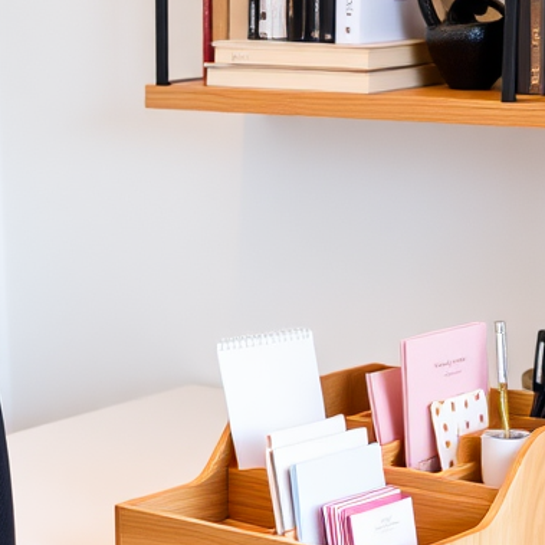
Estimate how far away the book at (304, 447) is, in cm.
152.5
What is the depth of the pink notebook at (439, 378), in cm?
163.1
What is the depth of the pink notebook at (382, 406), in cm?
167.7
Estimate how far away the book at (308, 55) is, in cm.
194.5
